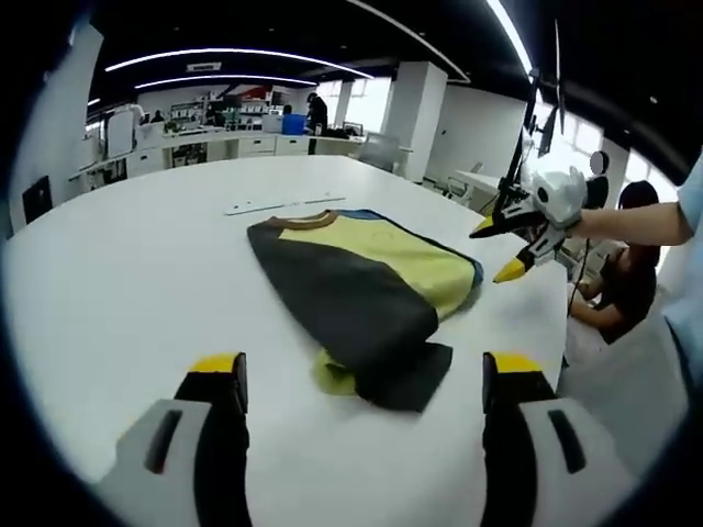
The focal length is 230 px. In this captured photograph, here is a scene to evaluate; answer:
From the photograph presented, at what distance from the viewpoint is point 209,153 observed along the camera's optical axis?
10.989 feet

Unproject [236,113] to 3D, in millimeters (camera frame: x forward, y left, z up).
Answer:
(4095, 2987, 3413)

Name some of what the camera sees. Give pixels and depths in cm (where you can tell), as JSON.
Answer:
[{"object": "white bench", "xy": [131, 275]}, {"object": "folded garment", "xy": [357, 284], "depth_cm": 24.6}]

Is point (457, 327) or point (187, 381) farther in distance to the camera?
point (457, 327)

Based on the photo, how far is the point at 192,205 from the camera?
0.402 metres

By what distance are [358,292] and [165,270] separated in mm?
266

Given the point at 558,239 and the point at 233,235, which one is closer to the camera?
the point at 558,239

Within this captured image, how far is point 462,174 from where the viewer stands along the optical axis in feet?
6.856

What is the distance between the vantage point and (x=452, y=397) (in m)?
0.176

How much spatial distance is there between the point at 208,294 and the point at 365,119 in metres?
5.982

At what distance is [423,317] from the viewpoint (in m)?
0.204

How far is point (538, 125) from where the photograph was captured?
46.55 inches

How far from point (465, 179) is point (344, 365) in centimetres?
234.0

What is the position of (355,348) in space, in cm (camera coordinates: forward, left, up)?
(17.4, 0.6, -7.2)

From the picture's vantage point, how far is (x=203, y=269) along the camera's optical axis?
0.833 feet

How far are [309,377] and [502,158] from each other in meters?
5.022

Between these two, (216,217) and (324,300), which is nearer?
(324,300)

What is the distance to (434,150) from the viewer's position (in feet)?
15.335
